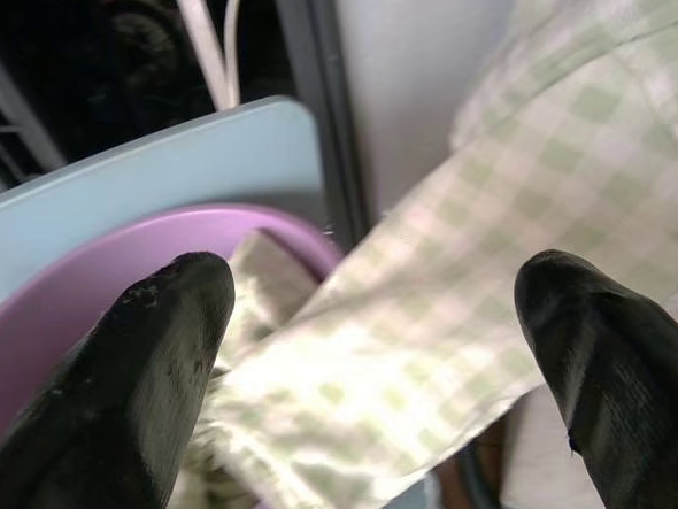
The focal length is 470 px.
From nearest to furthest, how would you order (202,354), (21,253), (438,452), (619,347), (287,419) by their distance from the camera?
(619,347)
(202,354)
(438,452)
(287,419)
(21,253)

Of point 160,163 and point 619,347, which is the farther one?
point 160,163

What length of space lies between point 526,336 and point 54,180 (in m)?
0.446

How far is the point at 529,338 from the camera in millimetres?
97

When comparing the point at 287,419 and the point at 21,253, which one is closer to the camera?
the point at 287,419

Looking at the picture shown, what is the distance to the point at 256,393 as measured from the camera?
290mm

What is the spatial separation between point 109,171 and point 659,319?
45.9 cm

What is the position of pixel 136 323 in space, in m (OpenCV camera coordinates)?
(-0.029, 0.010, 0.068)

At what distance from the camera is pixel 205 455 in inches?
11.19

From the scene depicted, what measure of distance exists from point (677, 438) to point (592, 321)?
0.020 meters

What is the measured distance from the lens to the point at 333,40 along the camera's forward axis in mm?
774

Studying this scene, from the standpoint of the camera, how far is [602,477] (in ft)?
0.240

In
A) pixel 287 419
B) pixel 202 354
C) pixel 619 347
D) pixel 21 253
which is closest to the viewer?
pixel 619 347

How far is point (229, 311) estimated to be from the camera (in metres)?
0.108

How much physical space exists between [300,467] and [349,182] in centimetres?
69.5

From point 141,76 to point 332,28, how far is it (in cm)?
51.7

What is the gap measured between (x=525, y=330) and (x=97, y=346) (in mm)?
81

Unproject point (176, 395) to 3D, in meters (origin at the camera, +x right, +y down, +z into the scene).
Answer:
(-0.026, 0.022, 0.075)

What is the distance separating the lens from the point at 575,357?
80mm

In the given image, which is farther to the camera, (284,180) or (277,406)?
(284,180)

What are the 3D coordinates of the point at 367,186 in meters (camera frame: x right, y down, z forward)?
(0.056, -0.137, 0.938)

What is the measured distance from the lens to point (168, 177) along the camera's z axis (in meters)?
0.458

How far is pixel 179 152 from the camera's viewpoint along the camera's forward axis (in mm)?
452
